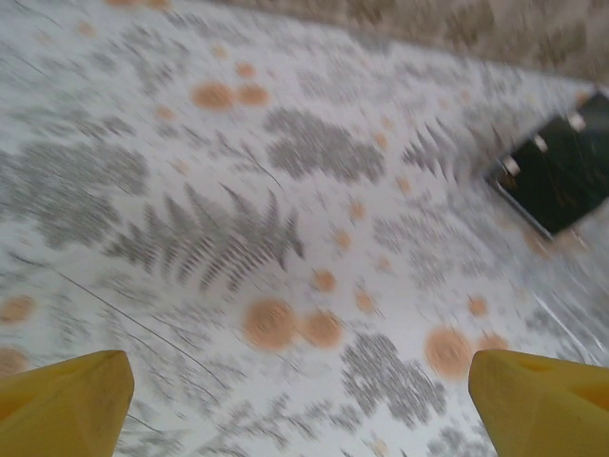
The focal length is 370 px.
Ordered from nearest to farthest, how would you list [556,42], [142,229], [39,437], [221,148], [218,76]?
[39,437] < [142,229] < [221,148] < [218,76] < [556,42]

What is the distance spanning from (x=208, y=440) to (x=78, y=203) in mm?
208

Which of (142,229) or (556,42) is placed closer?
(142,229)

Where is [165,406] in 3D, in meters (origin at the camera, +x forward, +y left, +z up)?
(0.244, 0.095, -0.117)

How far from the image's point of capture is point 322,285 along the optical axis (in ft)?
1.002

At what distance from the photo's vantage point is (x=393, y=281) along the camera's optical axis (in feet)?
1.049

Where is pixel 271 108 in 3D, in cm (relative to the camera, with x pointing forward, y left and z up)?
(38.7, 3.8, 12.6)

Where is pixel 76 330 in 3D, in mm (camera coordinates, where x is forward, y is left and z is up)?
(255, 160, -71)

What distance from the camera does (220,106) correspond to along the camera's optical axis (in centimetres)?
37.5

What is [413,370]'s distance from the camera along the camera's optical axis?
0.940 feet

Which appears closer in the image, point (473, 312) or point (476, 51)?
point (473, 312)

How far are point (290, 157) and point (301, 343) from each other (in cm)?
17.6

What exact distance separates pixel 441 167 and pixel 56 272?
1.191ft

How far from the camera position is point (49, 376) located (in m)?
0.075

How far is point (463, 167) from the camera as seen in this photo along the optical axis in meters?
0.401

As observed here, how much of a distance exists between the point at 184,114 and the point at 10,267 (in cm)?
19.3

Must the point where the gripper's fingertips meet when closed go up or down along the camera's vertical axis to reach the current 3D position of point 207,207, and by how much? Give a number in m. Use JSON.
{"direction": "up", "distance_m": 0.053}

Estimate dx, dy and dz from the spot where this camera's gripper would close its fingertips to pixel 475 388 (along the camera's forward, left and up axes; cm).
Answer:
(-0.1, -4.1, -0.6)

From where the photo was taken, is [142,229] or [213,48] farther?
[213,48]

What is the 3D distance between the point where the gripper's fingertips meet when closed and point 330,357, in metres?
0.197

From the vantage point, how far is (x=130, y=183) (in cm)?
31.5

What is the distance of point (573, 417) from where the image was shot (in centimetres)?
6.6

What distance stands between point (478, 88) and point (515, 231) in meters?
0.210

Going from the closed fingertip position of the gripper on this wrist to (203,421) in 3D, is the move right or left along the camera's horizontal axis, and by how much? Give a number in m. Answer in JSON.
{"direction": "left", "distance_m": 0.071}

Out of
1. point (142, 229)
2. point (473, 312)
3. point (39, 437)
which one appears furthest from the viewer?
point (473, 312)

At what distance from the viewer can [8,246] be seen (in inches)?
10.71

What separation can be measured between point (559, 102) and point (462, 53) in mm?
144
